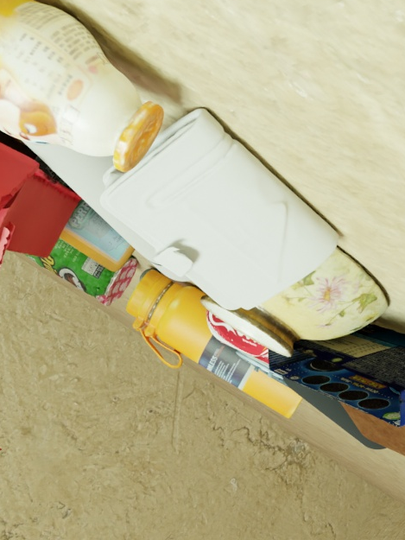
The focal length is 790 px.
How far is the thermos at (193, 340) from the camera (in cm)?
93.2
